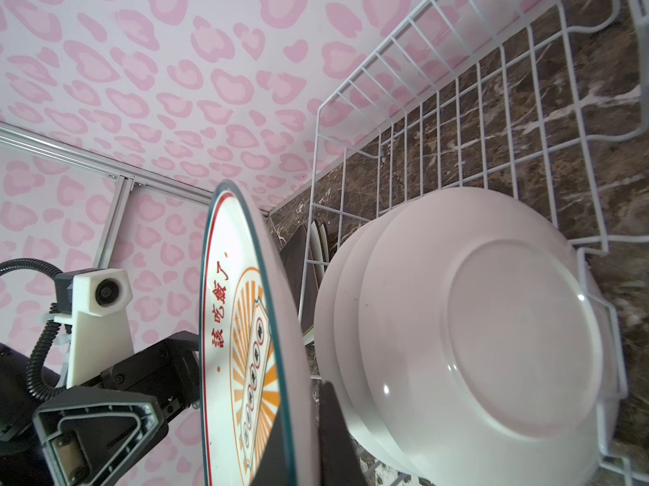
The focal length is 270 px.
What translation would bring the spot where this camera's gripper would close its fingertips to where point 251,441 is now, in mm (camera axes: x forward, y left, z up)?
(54, 33, -52)

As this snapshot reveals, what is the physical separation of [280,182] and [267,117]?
0.716ft

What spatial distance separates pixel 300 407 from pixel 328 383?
28 millimetres

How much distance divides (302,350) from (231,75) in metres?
0.496

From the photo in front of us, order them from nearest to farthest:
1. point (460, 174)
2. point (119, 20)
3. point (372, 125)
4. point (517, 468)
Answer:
1. point (517, 468)
2. point (460, 174)
3. point (119, 20)
4. point (372, 125)

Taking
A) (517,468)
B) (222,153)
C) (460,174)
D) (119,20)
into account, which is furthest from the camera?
(222,153)

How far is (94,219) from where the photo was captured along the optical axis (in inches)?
25.10

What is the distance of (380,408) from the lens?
0.166 m

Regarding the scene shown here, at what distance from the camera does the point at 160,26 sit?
1.237ft

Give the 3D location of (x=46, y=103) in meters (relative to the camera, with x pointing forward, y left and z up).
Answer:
(0.506, 0.558, 0.263)

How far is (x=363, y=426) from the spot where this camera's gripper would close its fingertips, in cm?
12.0

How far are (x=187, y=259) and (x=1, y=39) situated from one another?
513 mm

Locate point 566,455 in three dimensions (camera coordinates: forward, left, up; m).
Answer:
(0.165, -0.138, -0.114)

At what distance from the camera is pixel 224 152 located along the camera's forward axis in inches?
24.73

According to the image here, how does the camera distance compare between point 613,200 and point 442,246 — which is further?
point 613,200

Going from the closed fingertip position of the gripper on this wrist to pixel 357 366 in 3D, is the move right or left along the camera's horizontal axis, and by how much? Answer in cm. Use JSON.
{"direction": "right", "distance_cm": 2.9}

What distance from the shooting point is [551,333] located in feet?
0.601

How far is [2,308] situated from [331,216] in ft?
2.327

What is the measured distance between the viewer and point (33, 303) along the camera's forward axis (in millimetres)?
548

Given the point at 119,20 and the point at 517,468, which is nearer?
the point at 517,468

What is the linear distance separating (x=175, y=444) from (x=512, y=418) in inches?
30.50

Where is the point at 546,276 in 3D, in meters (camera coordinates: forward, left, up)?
(0.192, -0.147, -0.021)

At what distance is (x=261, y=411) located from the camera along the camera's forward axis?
0.132m

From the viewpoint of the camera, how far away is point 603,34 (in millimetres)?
267

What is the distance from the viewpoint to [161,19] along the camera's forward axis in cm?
36.8

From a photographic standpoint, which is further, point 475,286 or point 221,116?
point 221,116

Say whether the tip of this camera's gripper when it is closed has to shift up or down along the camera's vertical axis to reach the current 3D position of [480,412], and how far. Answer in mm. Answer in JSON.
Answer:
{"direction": "down", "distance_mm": 38}
